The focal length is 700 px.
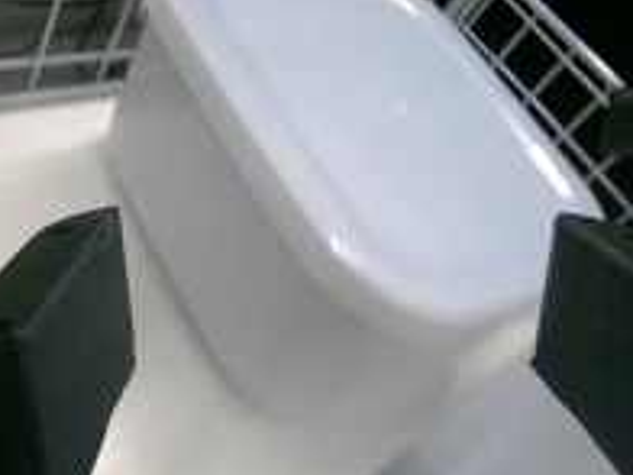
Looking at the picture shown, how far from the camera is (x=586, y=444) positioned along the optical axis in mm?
573

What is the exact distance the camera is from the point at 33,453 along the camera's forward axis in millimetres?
76

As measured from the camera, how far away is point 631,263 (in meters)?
0.091

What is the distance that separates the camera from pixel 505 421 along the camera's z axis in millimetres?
539

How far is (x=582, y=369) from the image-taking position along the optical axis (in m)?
0.100

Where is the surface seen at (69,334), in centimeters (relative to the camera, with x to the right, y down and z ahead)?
(-3.1, 1.2, 8.5)

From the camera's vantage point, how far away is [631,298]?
0.296 feet

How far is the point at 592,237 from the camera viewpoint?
0.330 ft

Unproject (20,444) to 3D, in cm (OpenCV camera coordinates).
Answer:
(-3.3, 2.3, 7.5)

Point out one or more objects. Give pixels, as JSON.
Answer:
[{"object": "container", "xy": [334, 166]}]

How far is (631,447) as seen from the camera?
0.089 m
